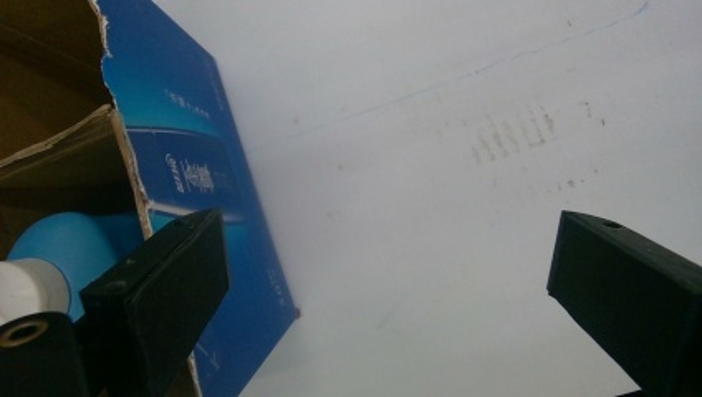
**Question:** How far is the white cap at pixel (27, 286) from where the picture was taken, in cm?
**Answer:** Around 12.7 cm.

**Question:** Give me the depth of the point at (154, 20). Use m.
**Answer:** Its depth is about 0.215 m.

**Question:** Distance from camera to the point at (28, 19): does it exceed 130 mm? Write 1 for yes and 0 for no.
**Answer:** 1

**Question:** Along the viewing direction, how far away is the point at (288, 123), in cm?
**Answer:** Around 30.7 cm.

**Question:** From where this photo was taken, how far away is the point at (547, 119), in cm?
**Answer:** Maybe 29.3 cm.

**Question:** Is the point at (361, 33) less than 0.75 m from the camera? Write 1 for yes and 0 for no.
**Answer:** 1

